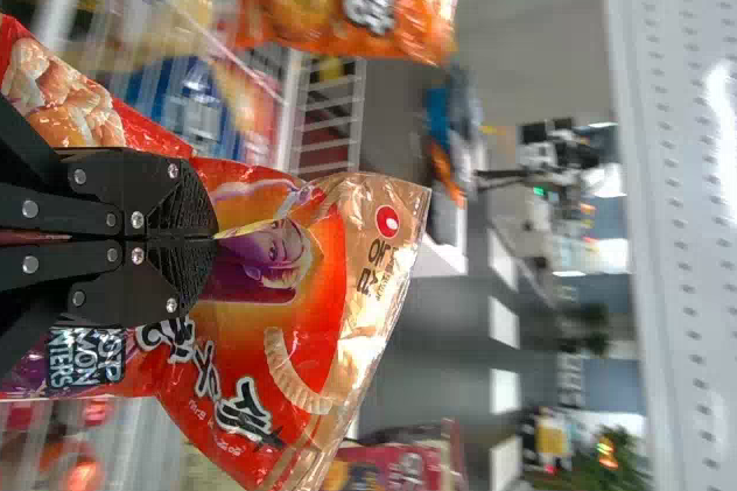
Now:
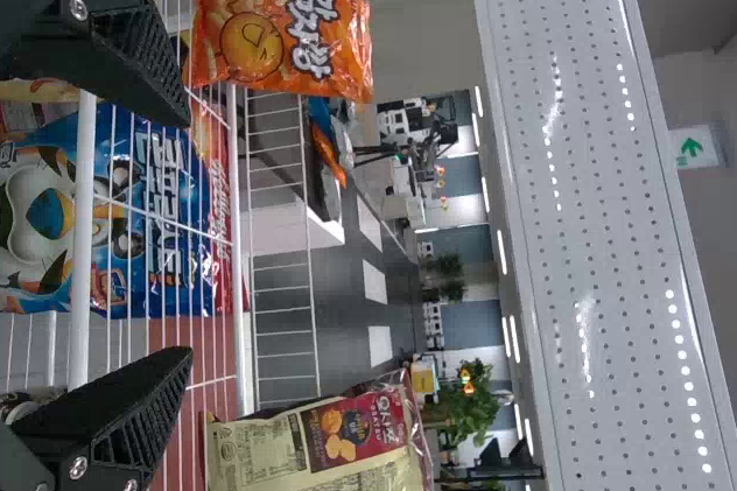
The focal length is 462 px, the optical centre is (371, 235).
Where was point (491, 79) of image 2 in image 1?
[614, 21]
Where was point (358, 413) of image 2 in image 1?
[372, 471]
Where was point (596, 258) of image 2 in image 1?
out of view
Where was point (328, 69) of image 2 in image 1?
[390, 22]
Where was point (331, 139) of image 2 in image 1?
[447, 154]
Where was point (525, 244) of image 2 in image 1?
[653, 255]
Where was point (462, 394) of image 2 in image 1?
[598, 465]
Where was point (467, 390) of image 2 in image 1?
[605, 461]
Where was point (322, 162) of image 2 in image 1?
[434, 178]
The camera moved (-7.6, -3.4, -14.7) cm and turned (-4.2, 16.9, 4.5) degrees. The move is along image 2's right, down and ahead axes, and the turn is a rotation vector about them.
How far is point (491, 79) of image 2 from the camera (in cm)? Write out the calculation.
In image 1: (614, 21)
Lens distortion: small
With the camera's turn undone = (614, 21) rotated by (4.2, -16.9, -4.5) degrees = (448, -11)
Parallax in y = -11 − 79 = -90 px
Pixels from centre = -11 − 235 = -246 px
Depth = (focal length × move down − pixels from centre × move ahead) / parallax = (462 × (-3.4) − (-246) × (-14.7)) / (-90) = (-1570.8 − 3616.2) / (-90) = -5187 / (-90) = 57.6 cm
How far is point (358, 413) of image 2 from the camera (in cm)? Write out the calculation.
In image 1: (372, 471)
Lens distortion: small
With the camera's turn undone = (372, 471) rotated by (4.2, -16.9, -4.5) degrees = (252, 442)
Parallax in x = 252 − 358 = -106 px
Pixels from centre = 252 − 371 = -119 px
Depth = (focal length × move right − pixels from centre × move ahead) / parallax = (462 × (-7.6) − (-119) × (-14.7)) / (-106) = (-3511.2 − 1749.3) / (-106) = -5260.5 / (-106) = 49.6 cm
